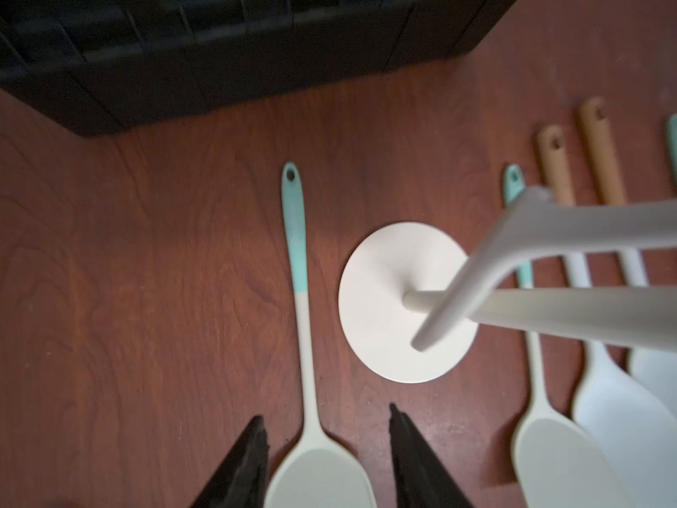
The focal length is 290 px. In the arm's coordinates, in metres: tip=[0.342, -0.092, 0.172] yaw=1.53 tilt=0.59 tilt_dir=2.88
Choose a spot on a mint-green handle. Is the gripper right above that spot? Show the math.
Mint-green handle: pixel (291, 182)
Going straight down, the gripper lands at: (307, 344)
Error right in the image ≈ -0.014 m
Error up in the image ≈ 0.133 m
Image right, in the arm's axes = (cos(yaw), sin(yaw)) = (cos(1.53), sin(1.53)) = (0.041, 0.999)
Image up, in the arm's axes = (-sin(yaw), cos(yaw)) = (-0.999, 0.041)
Move = error right × image right + error up × image up = -0.014 × (0.041, 0.999) + 0.133 × (-0.999, 0.041) = (-0.133, -0.009) m
Target = tip + move = (0.342, -0.092) + (-0.133, -0.009) = (0.209, -0.101) m
Distance to move = √((-0.133)² + (-0.009)²) = 0.133 m
Lined up (within 0.02 m)? 0.133 ≥ 0.02, so no
